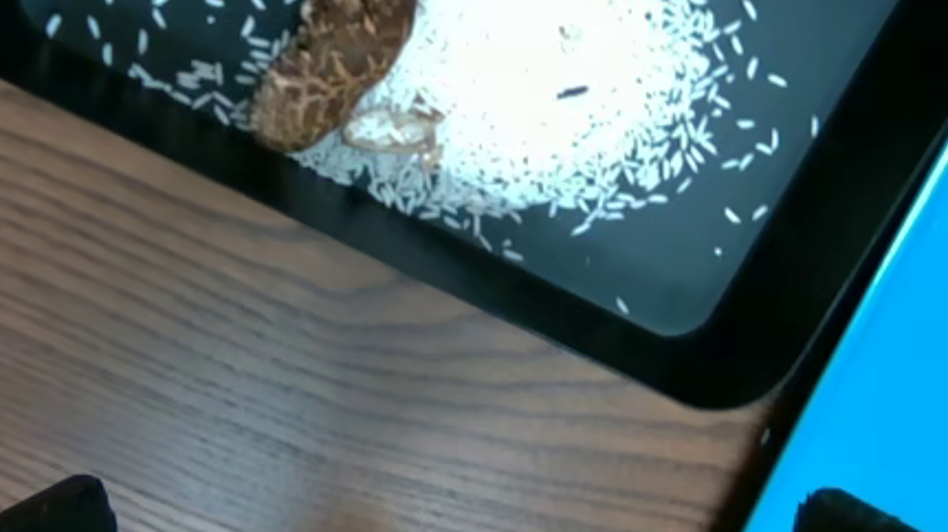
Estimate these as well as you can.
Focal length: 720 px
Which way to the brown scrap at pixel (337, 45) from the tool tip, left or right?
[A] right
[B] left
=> B
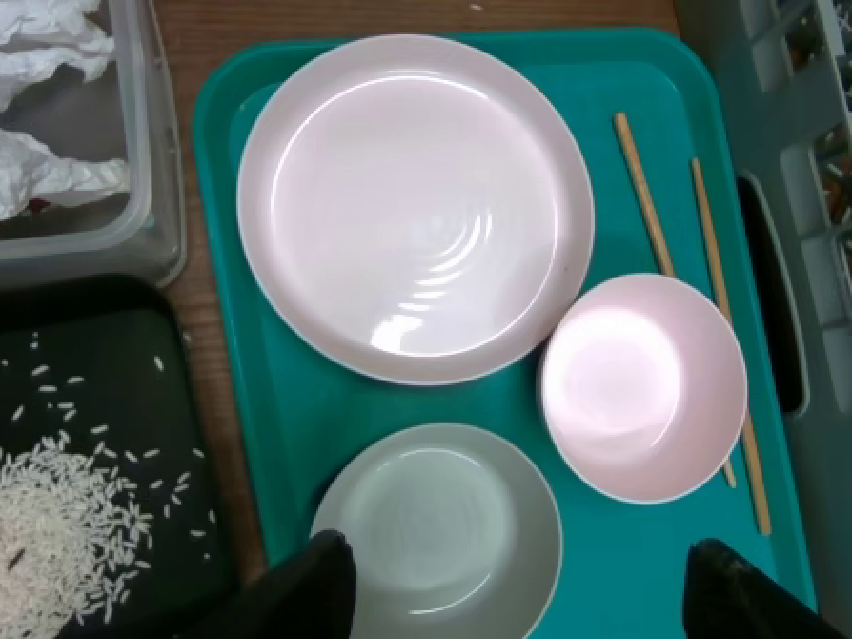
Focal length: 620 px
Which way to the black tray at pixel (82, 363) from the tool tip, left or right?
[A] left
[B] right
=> A
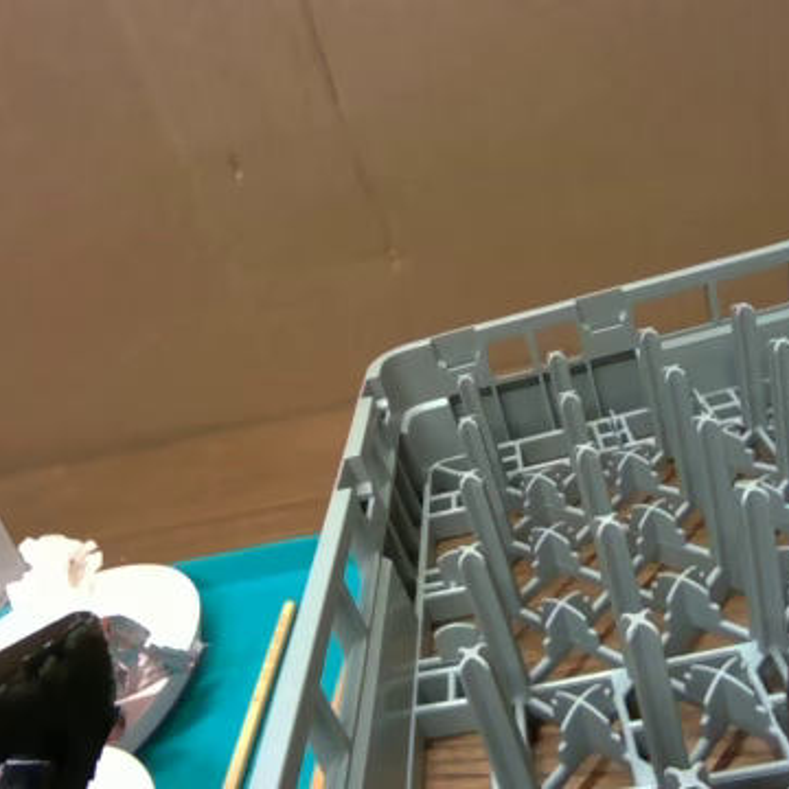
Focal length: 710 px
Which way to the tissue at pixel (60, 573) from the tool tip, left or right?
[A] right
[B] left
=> B
